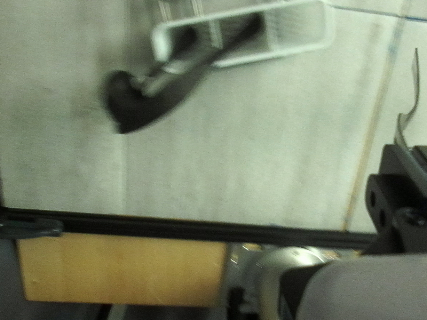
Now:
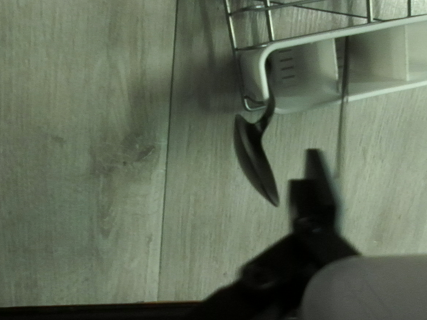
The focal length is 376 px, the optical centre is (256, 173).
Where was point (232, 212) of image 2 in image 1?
[178, 150]
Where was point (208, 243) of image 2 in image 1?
[161, 174]
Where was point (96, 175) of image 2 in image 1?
[76, 117]
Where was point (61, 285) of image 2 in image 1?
[56, 196]
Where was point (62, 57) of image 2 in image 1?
[47, 30]
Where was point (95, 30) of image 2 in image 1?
[68, 10]
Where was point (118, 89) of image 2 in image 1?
[87, 53]
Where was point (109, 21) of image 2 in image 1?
[78, 4]
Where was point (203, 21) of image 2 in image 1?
[146, 2]
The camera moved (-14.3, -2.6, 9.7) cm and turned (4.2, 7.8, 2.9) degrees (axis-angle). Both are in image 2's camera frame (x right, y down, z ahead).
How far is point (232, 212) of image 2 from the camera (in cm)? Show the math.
Match in image 1: (178, 150)
Lens distortion: small
With the camera's turn undone = (178, 150) rotated by (-4.2, -7.8, -2.9) degrees = (122, 183)
Shift in x = 122 - 232 = -110 px
Pixels from centre = 122 - 256 = -134 px
Depth = (focal length × move right - pixels from centre × move ahead) / shift = (376 × (-14.3) - (-134) × 9.7) / (-110) = (-5376.8 - (-1299.8)) / (-110) = -4077 / (-110) = 37.1 cm
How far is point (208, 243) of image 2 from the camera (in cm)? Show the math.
Match in image 1: (161, 174)
Lens distortion: small
With the camera's turn undone = (161, 174) rotated by (-4.2, -7.8, -2.9) degrees = (105, 209)
Shift in x = 105 - 208 = -103 px
Pixels from centre = 105 - 256 = -151 px
Depth = (focal length × move right - pixels from centre × move ahead) / shift = (376 × (-14.3) - (-151) × 9.7) / (-103) = (-5376.8 - (-1464.7)) / (-103) = -3912.1 / (-103) = 38.0 cm
